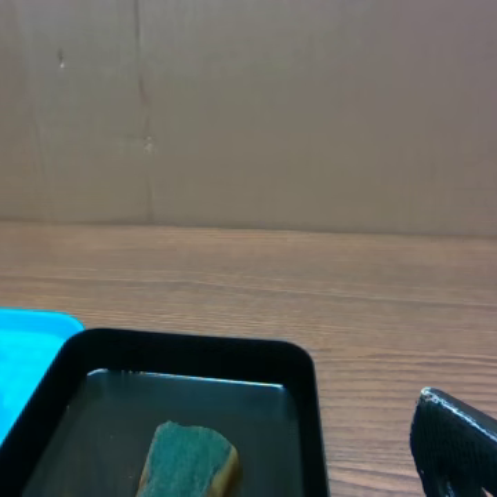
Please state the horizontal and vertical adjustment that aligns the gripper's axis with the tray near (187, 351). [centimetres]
0.8 centimeters to the left and 15.0 centimeters down
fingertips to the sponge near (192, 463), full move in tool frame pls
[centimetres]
0.2 centimeters to the left, 15.3 centimeters down and 11.4 centimeters forward
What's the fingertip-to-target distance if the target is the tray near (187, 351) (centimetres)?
26.2 centimeters
